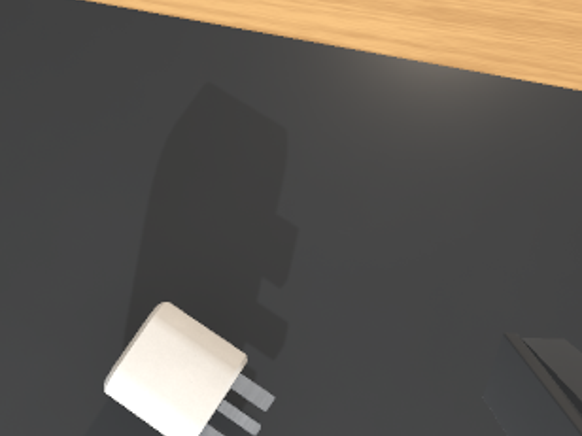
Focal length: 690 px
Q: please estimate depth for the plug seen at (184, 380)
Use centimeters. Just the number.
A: 22.2
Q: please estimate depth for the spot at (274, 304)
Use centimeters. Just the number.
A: 27.4
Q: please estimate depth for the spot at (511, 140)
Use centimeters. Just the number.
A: 30.7
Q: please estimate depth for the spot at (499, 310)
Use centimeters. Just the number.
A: 28.5
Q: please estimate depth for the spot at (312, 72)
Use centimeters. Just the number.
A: 30.5
